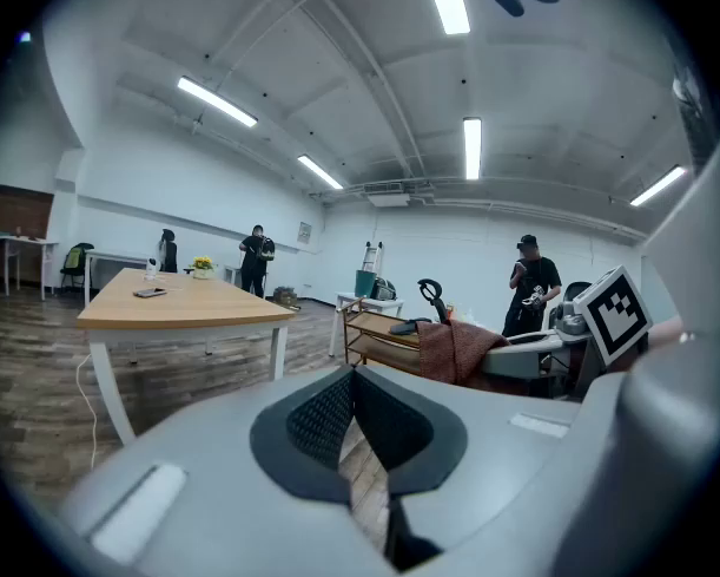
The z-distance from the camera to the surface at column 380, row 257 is 4315 mm.
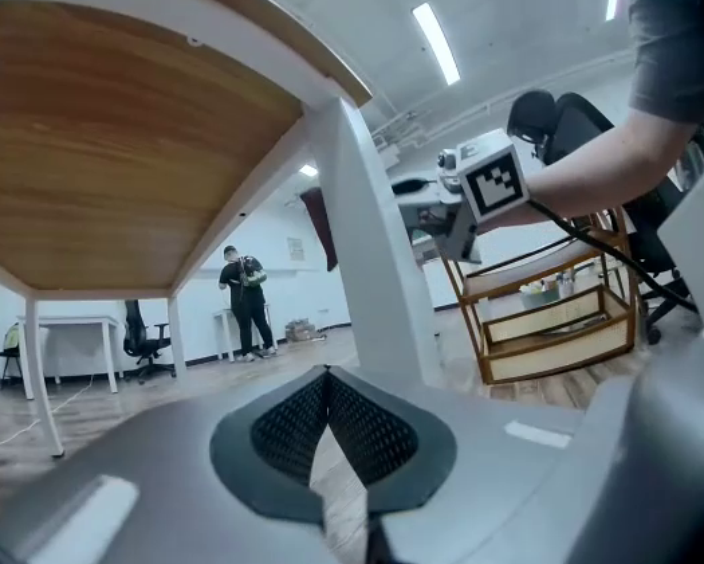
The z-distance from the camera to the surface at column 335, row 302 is 4643 mm.
